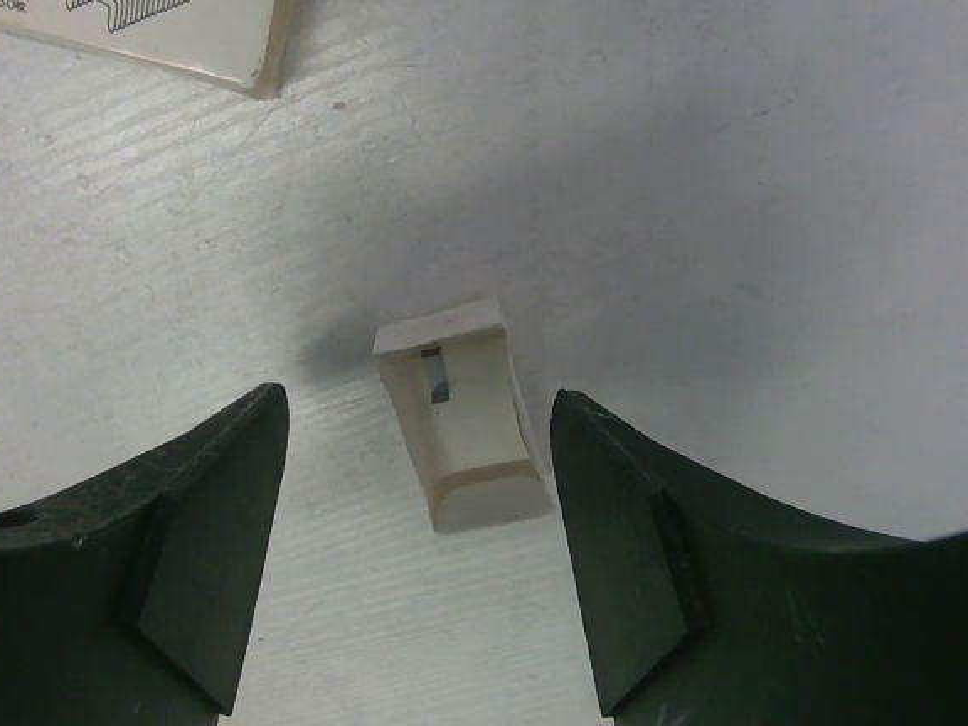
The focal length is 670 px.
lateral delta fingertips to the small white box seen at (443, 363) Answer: Right 0.6 cm.
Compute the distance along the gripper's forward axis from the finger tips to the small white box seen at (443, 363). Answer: 1.3 cm.
